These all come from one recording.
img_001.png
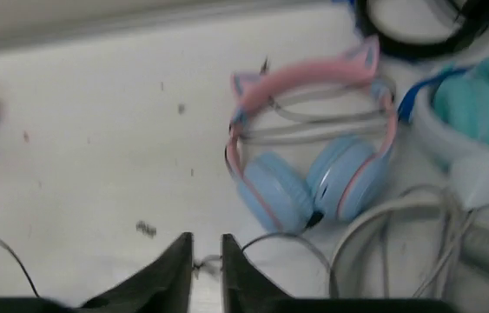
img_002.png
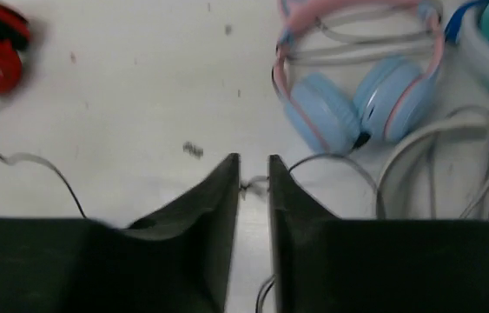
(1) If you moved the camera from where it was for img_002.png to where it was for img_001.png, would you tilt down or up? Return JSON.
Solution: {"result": "up"}
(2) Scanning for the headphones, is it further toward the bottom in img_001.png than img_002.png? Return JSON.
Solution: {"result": "yes"}
